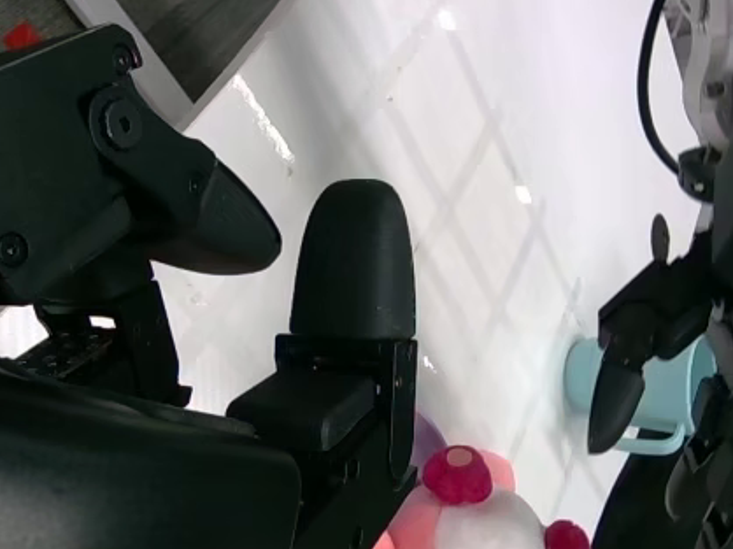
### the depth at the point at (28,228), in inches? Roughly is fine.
Looks like 3 inches.

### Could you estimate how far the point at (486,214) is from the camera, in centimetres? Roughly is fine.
The point at (486,214) sits about 51 centimetres away.

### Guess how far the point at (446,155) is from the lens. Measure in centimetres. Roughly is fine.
Roughly 47 centimetres from the viewpoint.

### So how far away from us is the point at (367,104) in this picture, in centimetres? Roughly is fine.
It's about 41 centimetres away.

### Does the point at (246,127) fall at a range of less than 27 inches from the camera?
yes

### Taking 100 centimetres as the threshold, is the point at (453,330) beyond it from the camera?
no

